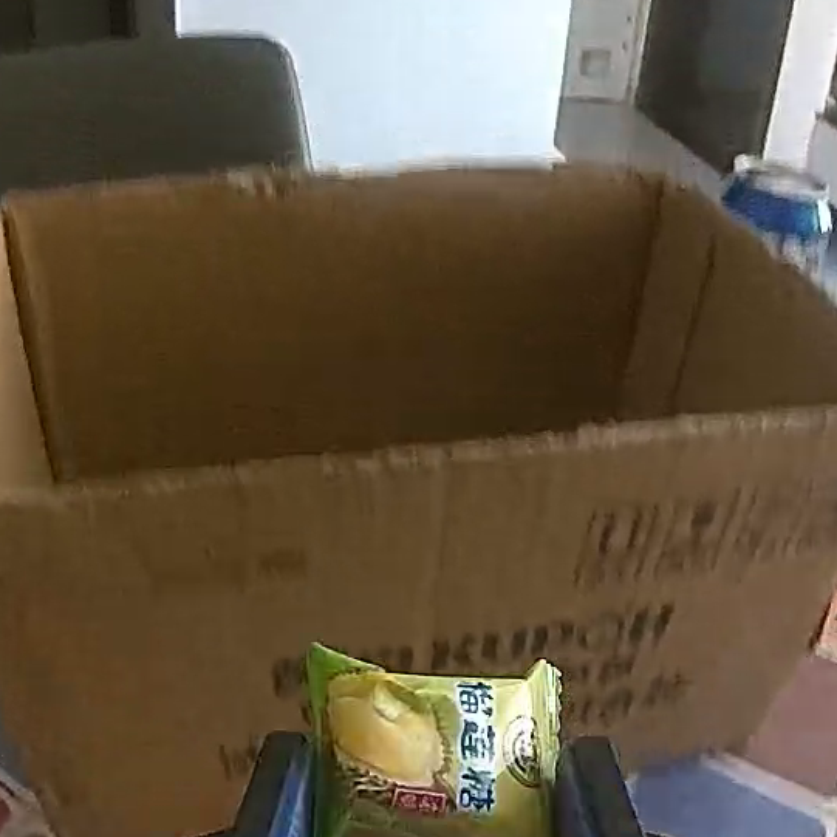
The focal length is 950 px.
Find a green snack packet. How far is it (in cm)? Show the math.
Location: (433, 757)
Endpoints: (317, 753), (555, 761)
Apparent size = √((555 - 317)² + (761 - 753)²) = 238 px
True size ≈ 3.1 cm
Distance = focal length × true size / apparent size = 950 × 3.1 / 238 = 12.4 cm
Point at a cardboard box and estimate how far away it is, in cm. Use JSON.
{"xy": [537, 498], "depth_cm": 19.7}
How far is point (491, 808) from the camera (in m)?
0.116
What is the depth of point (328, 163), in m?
1.392
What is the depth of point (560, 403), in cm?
37.0
